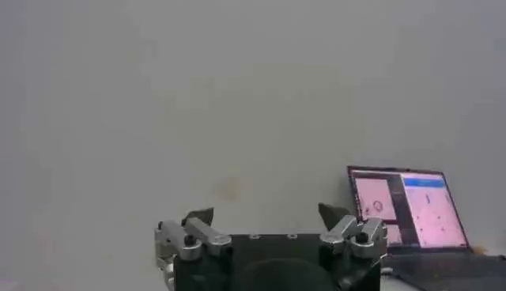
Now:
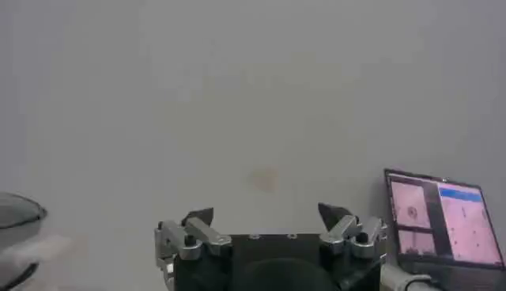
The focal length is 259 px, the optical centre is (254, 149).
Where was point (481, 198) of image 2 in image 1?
[444, 183]
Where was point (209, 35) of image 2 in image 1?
[160, 53]
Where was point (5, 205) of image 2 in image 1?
out of view
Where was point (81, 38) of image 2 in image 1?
[28, 68]
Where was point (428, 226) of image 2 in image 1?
[393, 217]
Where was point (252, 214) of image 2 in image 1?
[221, 225]
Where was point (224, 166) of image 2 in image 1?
[189, 181]
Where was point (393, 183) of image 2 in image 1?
[357, 180]
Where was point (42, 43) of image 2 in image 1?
out of view
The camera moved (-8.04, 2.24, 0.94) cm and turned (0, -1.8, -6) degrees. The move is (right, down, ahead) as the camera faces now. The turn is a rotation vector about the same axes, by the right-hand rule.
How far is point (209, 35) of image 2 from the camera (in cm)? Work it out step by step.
Same point in image 1: (160, 53)
Lens distortion: small
With the camera's turn undone = (160, 53) rotated by (0, 1.8, 6) degrees = (179, 45)
Disparity in x = 179 - 209 = -30 px
Pixels from centre = 179 - 254 = -75 px
Depth = (focal length × move right - pixels from centre × move ahead) / disparity = (259 × (-8.04) - (-75) × 0.94) / (-30) = (-2082.36 - (-70.5)) / (-30) = -2011.86 / (-30) = 67.1 cm
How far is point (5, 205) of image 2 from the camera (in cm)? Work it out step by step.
Same point in image 1: out of view, so can't triangulate
Depth by eye ≈ 40.4 cm
